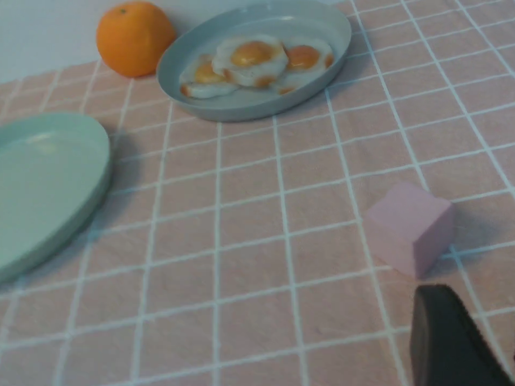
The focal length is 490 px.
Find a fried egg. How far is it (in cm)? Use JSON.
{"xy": [249, 60], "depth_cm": 44.7}
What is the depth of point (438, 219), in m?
0.258
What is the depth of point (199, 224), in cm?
34.5
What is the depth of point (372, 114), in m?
0.391
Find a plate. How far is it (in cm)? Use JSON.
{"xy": [285, 19], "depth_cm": 51.9}
